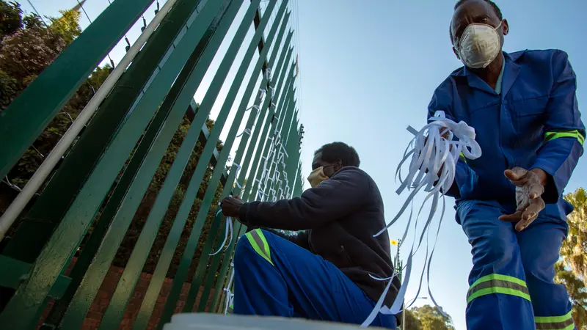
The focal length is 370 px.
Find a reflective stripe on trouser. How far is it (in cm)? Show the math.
Pixel: (497, 287)
Edges: (469, 288), (525, 286)
Apparent size = √((525 - 469)² + (288 - 286)²) = 56 px
True size ≈ 18.6 cm
Distance from the camera = focal length · true size / apparent size = 370 · 18.6 / 56 = 122.9 cm
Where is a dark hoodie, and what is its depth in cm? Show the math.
Pixel: (336, 226)
Edges: (246, 203), (399, 282)
Apparent size = √((399 - 246)² + (282 - 203)²) = 172 px
True size ≈ 77.1 cm
Distance from the camera = focal length · true size / apparent size = 370 · 77.1 / 172 = 165.9 cm
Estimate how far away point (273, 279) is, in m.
1.413
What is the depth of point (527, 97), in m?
1.599
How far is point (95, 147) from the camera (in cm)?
104.1
